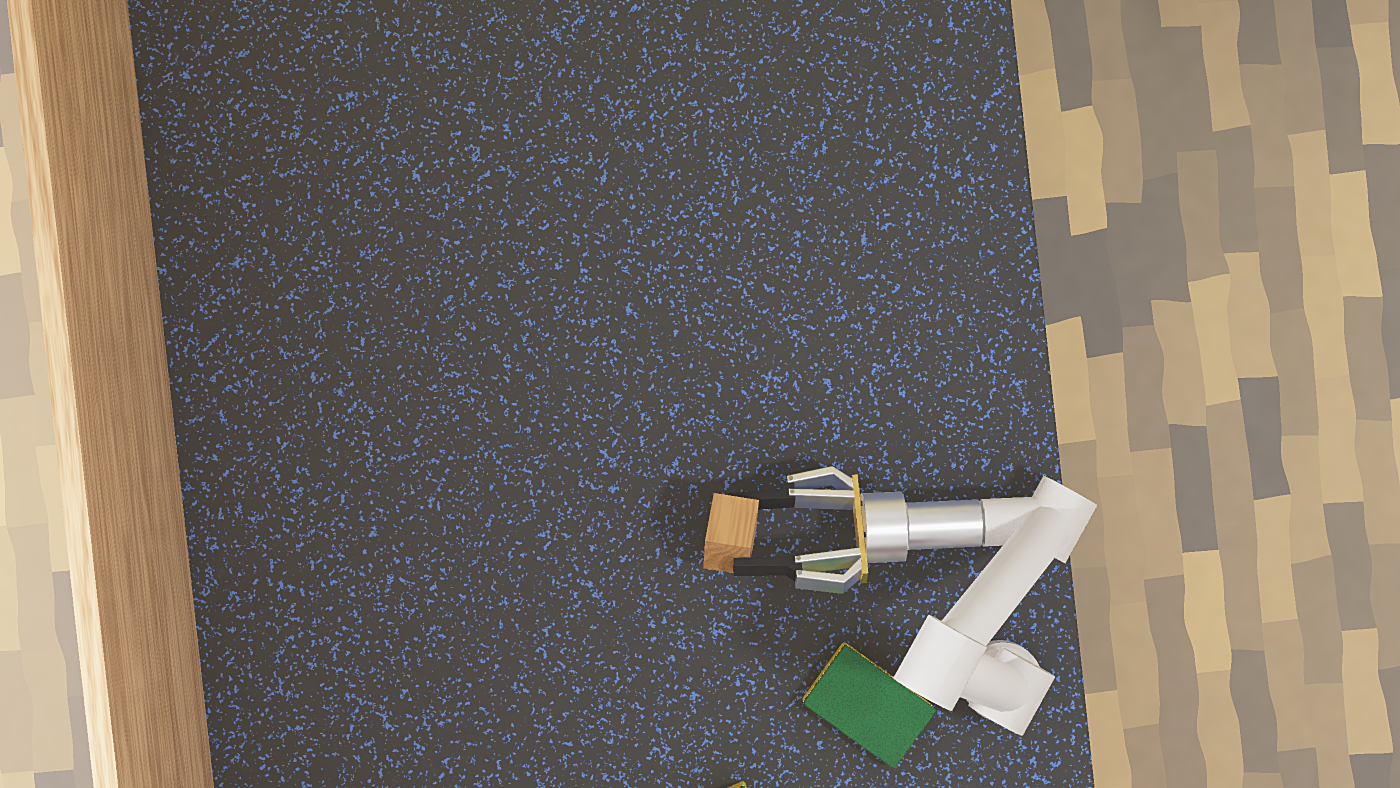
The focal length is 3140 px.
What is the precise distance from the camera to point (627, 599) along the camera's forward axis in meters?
3.078

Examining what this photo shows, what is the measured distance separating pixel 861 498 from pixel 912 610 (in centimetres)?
15.0

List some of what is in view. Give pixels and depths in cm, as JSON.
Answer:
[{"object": "sponge", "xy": [868, 705], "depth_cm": 304.7}]

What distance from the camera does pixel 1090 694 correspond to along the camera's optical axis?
145.64 inches

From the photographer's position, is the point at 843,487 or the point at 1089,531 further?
the point at 1089,531

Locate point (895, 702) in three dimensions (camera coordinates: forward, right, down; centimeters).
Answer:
(304.7, 19.0, 30.0)

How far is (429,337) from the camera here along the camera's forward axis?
10.083 ft

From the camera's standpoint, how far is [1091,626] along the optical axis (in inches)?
145.60

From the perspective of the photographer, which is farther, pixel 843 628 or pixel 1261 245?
pixel 1261 245

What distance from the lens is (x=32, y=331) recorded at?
368.6 centimetres

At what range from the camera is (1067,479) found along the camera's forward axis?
3.696 m

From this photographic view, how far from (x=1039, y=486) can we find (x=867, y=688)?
10.19 inches

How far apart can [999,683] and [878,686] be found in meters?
0.218

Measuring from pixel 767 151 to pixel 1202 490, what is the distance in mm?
888

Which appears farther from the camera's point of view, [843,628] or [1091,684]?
[1091,684]

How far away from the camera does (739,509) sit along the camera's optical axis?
2976mm

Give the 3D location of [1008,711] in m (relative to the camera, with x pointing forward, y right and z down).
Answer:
(2.941, 0.289, 0.298)

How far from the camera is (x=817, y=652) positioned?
308.0cm
